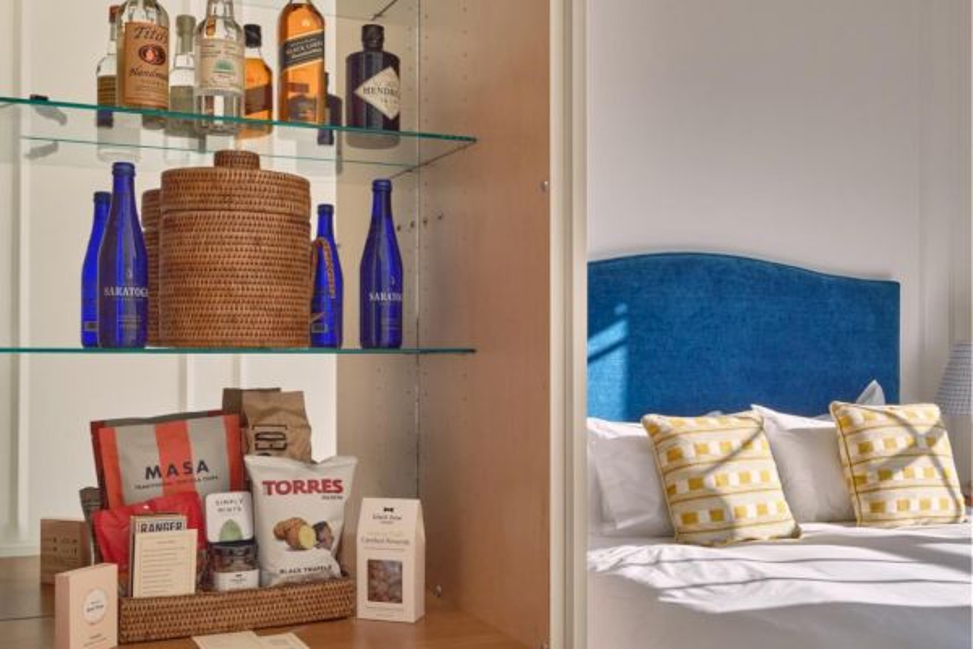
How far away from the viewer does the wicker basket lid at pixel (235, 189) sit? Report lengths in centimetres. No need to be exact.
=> About 273 cm from the camera.
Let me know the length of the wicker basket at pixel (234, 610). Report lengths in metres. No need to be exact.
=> Estimated 0.40 m.
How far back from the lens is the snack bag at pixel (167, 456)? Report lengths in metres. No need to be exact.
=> Its depth is about 2.77 m.
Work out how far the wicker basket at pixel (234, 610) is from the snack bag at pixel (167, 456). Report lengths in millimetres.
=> 288 mm
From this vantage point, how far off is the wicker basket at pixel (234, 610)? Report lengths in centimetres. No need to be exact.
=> That's 271 cm.
